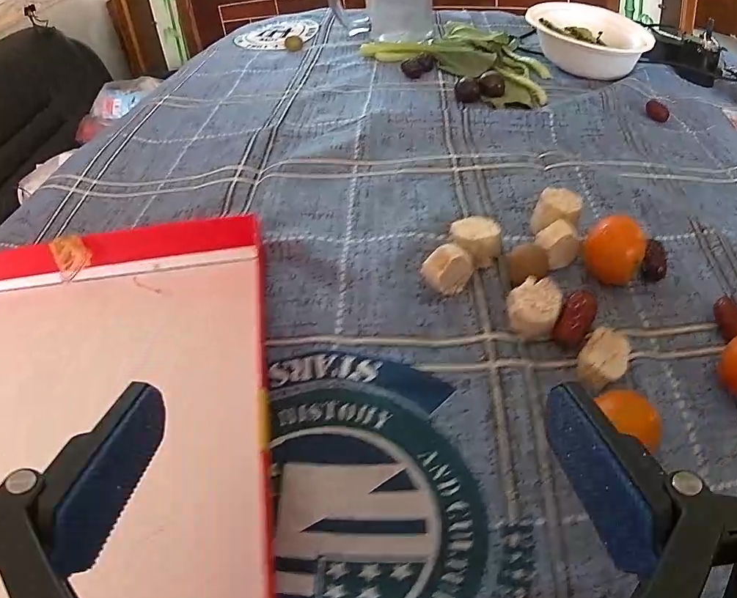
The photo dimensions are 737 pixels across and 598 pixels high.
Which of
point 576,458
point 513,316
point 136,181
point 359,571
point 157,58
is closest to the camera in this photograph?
point 576,458

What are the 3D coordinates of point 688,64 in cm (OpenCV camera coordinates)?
(40.8, -28.0, 40.1)

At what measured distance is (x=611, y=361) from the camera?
171 millimetres

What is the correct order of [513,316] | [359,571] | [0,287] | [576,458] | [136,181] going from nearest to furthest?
[576,458], [359,571], [513,316], [0,287], [136,181]

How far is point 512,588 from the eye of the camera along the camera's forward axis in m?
0.126

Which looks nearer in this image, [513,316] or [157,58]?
[513,316]

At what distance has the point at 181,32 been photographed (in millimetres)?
1231

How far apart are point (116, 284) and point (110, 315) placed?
24 millimetres

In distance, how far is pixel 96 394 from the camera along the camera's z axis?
18.2 centimetres

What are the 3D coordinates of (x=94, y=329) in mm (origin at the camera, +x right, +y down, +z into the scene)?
(-146, 19, 210)

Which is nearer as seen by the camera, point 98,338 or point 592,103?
point 98,338

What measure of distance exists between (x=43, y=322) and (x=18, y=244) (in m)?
0.112

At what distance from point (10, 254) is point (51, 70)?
3.415ft

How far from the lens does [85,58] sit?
0.954m

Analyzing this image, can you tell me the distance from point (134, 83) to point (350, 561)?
3.558 ft

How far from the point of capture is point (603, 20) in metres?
0.410

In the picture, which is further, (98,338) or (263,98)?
(263,98)

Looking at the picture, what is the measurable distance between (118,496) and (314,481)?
95mm

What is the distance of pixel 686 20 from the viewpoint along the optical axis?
830 mm

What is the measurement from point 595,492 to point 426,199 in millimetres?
219

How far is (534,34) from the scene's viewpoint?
499mm

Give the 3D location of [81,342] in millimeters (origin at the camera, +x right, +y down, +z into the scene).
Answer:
(-151, 26, 204)

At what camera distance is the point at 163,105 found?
414 mm
